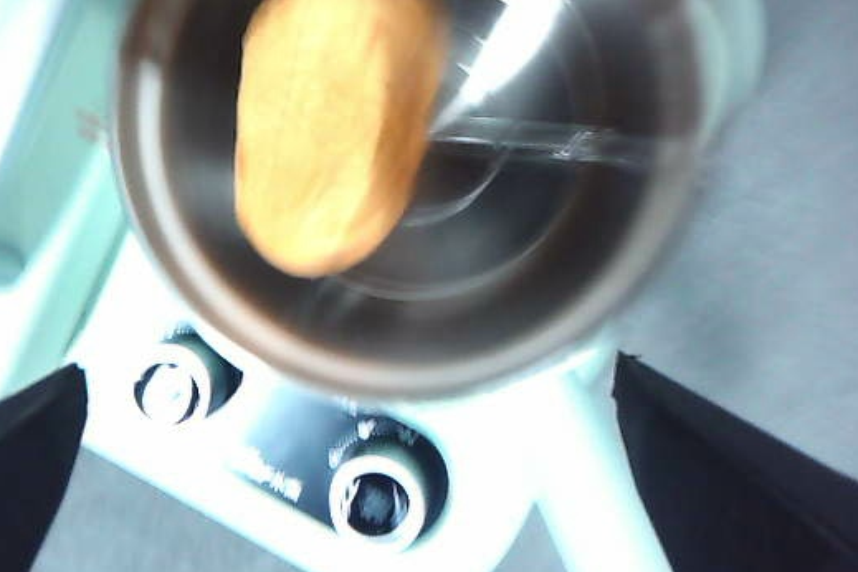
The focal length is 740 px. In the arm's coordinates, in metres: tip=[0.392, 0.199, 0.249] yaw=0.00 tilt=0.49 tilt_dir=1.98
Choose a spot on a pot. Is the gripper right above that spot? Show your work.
Pot: at (635, 227)
Spot straight below the gripper: (410, 341)
Error right in the image: about 0.056 m
Error up in the image: about 0.030 m
Image right, in the arm's axes = (cos(yaw), sin(yaw)) = (cos(0.00), sin(0.00)) = (1.000, 0.000)
Image up, in the arm's axes = (-sin(yaw), cos(yaw)) = (0.000, 1.000)
Move = error right * image right + error up * image up = 0.056 * (1.000, 0.000) + 0.030 * (0.000, 1.000) = (0.056, 0.030) m
Goal = tip + move = (0.392, 0.199) + (0.056, 0.030) = (0.448, 0.229) m
Distance to move = sqrt(0.056^2 + 0.030^2) = 0.064 m
Lined up (within 0.02 m)? 0.064 >= 0.02, so no
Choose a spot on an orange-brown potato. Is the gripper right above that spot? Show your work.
Orange-brown potato: at (338, 108)
Spot straight below the gripper: (410, 341)
Error right in the image: about -0.019 m
Error up in the image: about 0.060 m
Image right, in the arm's axes = (cos(yaw), sin(yaw)) = (cos(0.00), sin(0.00)) = (1.000, 0.000)
Image up, in the arm's axes = (-sin(yaw), cos(yaw)) = (0.000, 1.000)
Move = error right * image right + error up * image up = -0.019 * (1.000, 0.000) + 0.060 * (0.000, 1.000) = (-0.019, 0.060) m
Goal = tip + move = (0.392, 0.199) + (-0.019, 0.060) = (0.373, 0.259) m
Distance to move = sqrt((-0.019)^2 + 0.060^2) = 0.063 m
Lined up (within 0.02 m)? 0.063 >= 0.02, so no
